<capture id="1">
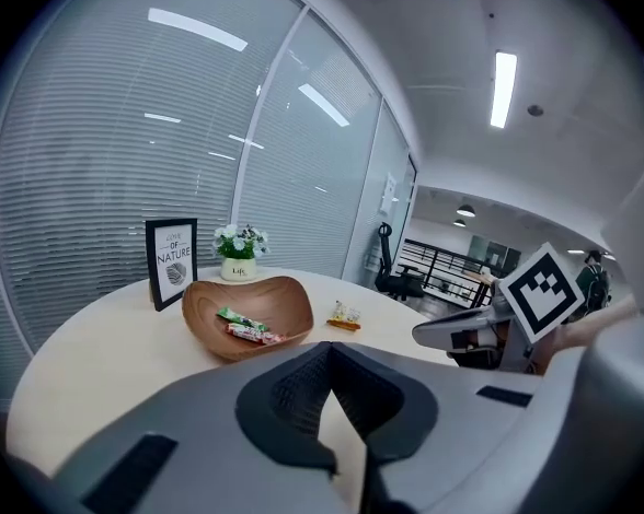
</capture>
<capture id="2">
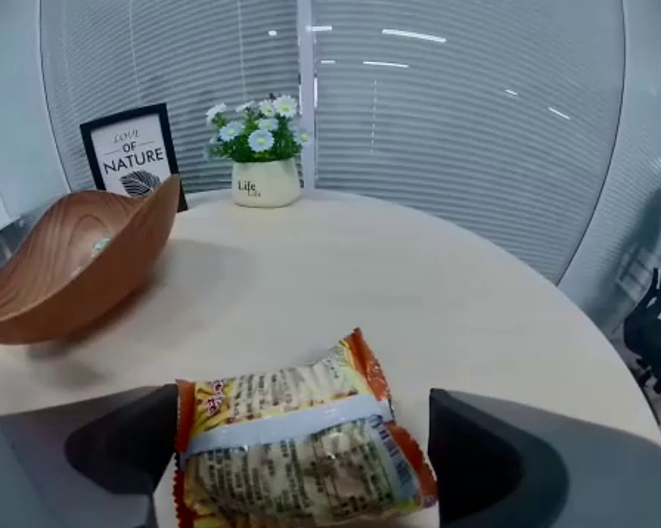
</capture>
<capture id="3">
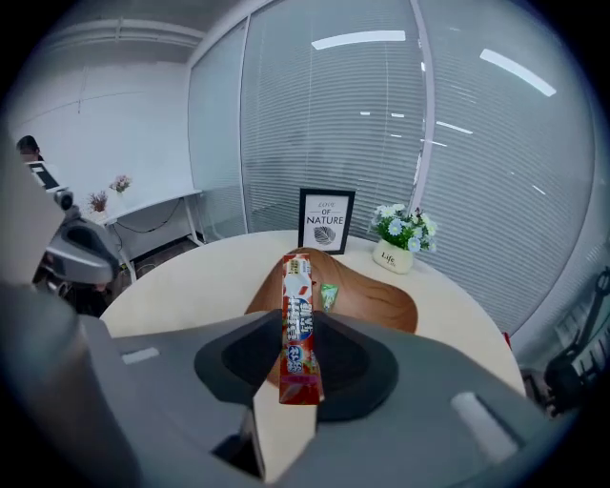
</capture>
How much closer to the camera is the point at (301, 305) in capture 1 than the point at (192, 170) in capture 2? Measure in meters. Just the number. 0.26
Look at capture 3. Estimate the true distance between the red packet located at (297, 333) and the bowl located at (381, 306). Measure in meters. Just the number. 0.19
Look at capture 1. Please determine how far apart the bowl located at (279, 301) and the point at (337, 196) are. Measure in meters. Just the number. 1.03
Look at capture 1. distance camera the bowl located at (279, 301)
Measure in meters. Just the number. 0.38
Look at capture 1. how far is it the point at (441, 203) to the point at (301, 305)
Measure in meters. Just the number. 4.28
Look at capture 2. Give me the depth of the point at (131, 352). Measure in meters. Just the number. 0.11
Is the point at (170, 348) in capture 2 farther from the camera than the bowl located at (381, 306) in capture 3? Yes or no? no
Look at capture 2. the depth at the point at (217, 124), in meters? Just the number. 0.30
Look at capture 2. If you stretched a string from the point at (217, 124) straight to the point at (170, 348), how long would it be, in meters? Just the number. 0.35
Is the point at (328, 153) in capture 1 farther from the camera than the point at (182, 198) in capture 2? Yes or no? yes
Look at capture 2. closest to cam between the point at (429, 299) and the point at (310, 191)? point at (429, 299)
